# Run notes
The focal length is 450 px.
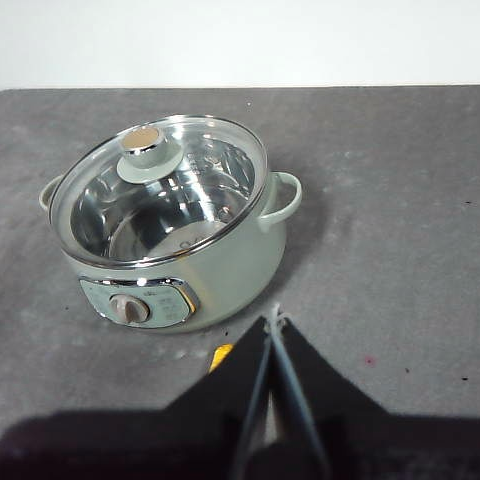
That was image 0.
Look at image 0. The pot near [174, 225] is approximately 231 millimetres in width.
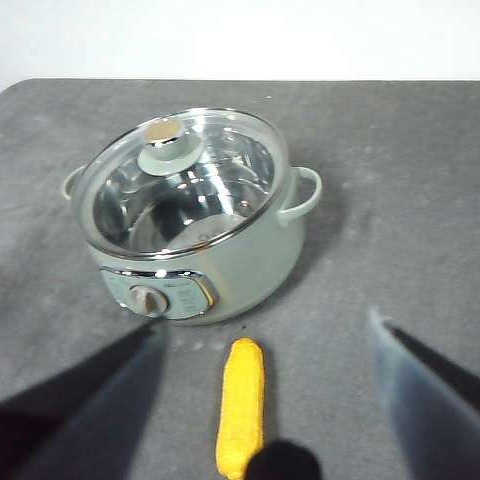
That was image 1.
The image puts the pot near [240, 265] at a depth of 441 millimetres.
